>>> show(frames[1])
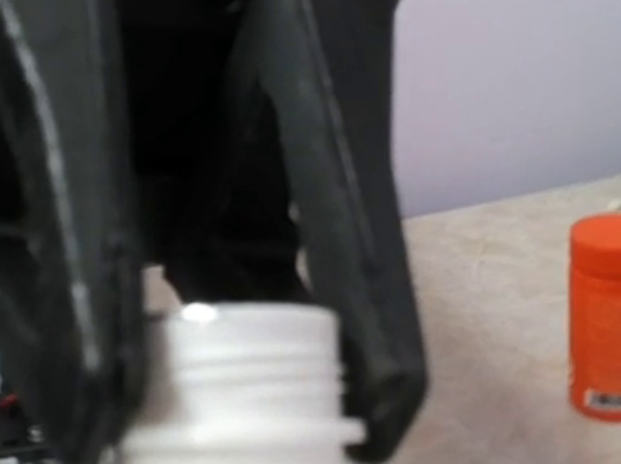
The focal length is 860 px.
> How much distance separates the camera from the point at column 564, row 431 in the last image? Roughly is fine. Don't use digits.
Eighteen inches.
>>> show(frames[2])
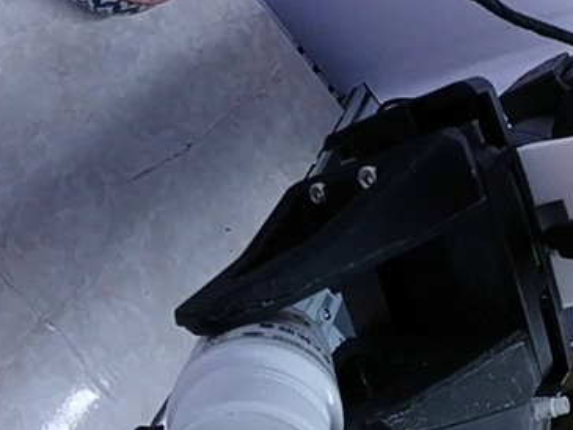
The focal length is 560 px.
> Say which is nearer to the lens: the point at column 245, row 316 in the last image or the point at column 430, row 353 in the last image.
The point at column 245, row 316 in the last image.
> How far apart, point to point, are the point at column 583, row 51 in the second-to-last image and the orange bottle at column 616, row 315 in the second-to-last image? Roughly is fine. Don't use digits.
Eighteen inches.
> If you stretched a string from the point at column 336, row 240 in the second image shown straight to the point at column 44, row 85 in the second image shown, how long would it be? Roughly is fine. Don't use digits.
Eleven inches.
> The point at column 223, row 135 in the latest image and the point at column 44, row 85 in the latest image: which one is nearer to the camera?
The point at column 44, row 85 in the latest image.
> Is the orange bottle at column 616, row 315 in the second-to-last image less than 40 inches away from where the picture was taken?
Yep.
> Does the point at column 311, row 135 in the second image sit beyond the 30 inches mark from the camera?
Nope.
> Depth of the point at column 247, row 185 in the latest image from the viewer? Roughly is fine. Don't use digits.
Eighteen inches.
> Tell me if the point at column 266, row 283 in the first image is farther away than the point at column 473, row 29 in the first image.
Nope.
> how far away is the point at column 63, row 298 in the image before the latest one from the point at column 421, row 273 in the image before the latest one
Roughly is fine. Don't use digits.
Twenty-four inches.
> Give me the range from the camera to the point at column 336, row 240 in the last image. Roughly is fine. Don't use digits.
Five inches.
